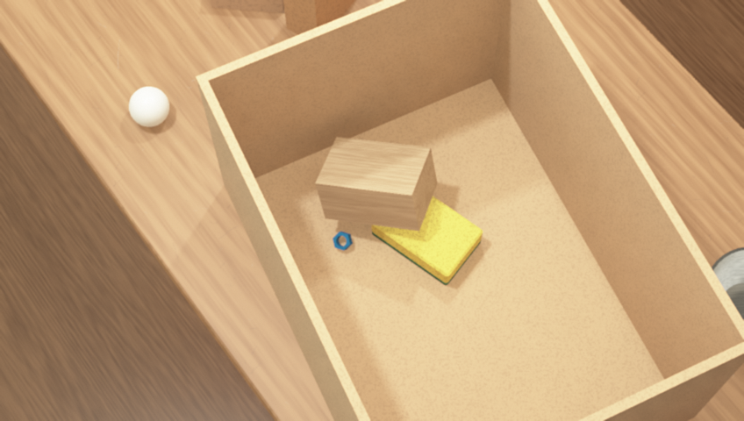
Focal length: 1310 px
Prompt: how far away is the block at 377,183 from the camera in this shot
In meters, please. Number only.
Response: 1.19

Prompt: What is the distance between the camera and the nut at 337,241 (meters)? Number only.
Response: 1.26

Prompt: What distance separates the sponge at 435,241 from the camera (meters)? Number only.
Response: 1.23

Prompt: How much is the distance from the nut at 337,241 to the ball at 149,106 (meters)? Number only.
Response: 0.23

Prompt: how about pixel 439,108, is it farther than 0.8 metres from the camera
Response: yes

